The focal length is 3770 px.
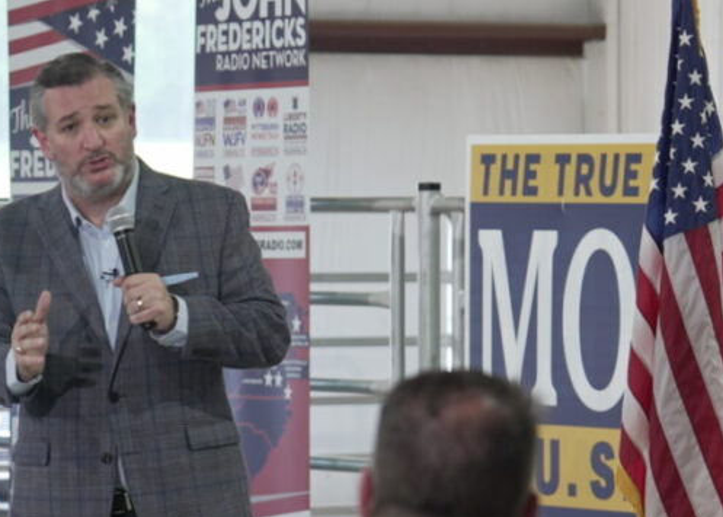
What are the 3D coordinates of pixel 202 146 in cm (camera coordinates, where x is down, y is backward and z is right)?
(-37, -1250, -53)

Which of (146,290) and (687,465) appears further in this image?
(687,465)

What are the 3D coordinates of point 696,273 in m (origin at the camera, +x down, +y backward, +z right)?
(0.03, -9.01, 0.80)

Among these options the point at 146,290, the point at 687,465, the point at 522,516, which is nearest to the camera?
the point at 522,516

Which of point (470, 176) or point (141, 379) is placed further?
point (470, 176)

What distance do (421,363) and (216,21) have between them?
1341 millimetres

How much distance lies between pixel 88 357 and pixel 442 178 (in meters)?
15.7

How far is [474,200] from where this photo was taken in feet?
38.2

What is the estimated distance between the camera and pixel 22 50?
42.6ft

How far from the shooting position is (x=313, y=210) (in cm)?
1290

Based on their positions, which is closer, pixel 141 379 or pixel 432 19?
pixel 141 379

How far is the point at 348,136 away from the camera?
22436 mm

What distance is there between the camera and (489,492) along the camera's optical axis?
4.14 metres

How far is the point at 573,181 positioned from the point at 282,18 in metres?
1.37

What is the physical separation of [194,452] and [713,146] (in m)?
2.54

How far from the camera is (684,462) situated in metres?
8.98

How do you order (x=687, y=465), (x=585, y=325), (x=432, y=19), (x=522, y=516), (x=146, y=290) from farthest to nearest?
(x=432, y=19) > (x=585, y=325) > (x=687, y=465) > (x=146, y=290) > (x=522, y=516)

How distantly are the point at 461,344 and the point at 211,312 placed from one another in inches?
232

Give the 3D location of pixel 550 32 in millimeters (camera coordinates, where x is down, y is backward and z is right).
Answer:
(-1368, -22967, 1147)

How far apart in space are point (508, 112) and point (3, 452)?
621cm

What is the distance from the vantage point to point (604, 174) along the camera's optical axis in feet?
36.7

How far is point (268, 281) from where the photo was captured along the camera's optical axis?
7409mm

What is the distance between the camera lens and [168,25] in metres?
24.0
